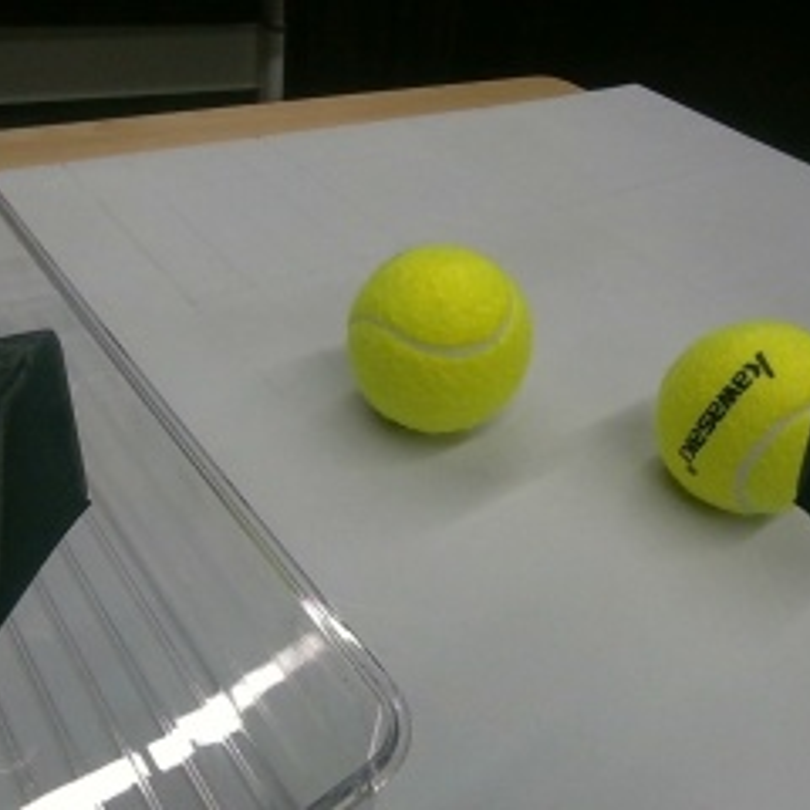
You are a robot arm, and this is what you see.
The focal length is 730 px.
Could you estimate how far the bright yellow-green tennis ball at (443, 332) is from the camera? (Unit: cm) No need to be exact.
About 23 centimeters.
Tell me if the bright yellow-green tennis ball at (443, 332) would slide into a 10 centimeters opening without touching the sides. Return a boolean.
True
